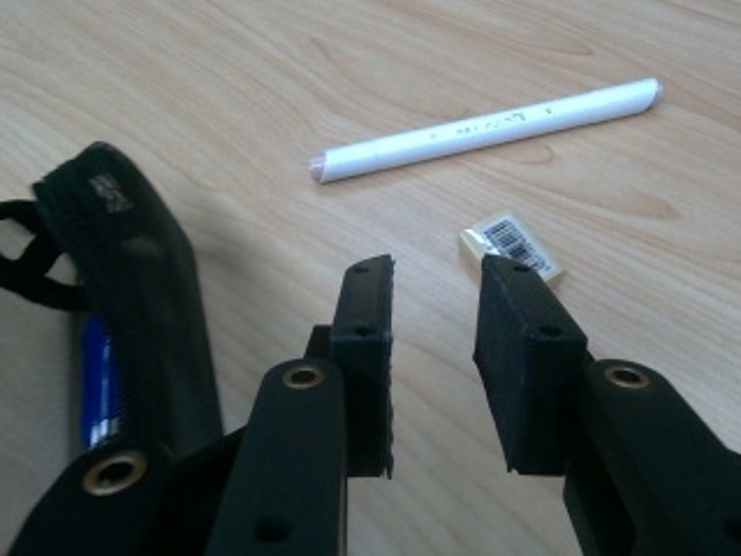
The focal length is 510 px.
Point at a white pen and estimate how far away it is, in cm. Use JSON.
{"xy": [487, 128], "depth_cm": 20.2}
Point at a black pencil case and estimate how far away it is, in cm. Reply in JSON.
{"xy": [109, 193], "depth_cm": 14.1}
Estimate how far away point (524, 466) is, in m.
0.080
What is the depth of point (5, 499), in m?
0.167
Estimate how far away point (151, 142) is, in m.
0.237
